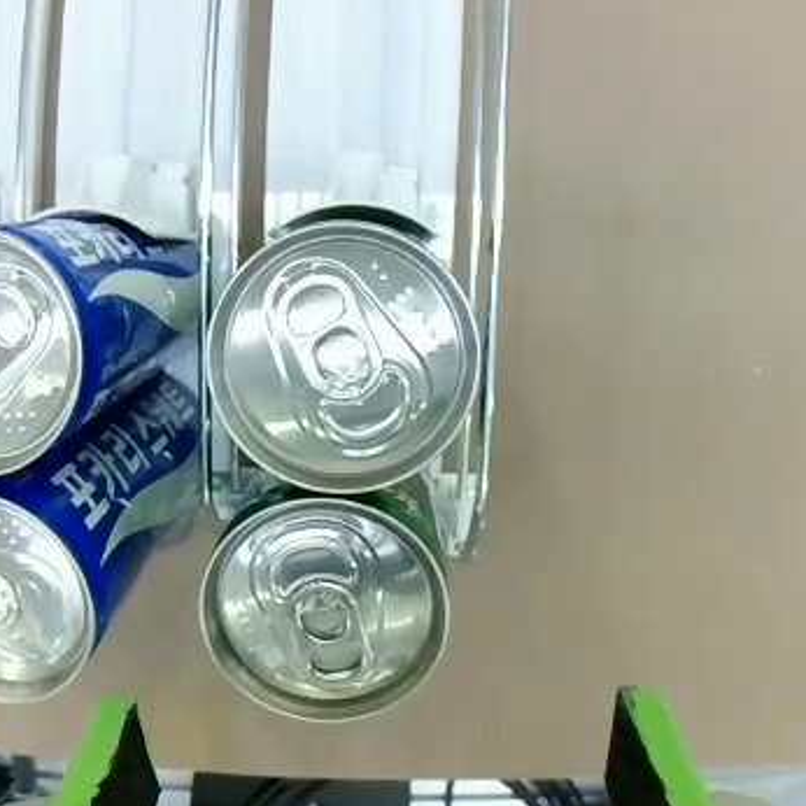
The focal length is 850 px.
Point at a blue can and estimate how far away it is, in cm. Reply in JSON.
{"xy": [8, 331], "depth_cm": 15.4}
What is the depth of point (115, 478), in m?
0.198
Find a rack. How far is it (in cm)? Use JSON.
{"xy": [115, 64], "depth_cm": 26.2}
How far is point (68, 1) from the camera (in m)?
0.255
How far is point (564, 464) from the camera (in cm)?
31.1
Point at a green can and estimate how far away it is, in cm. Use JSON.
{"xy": [322, 588], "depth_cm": 16.7}
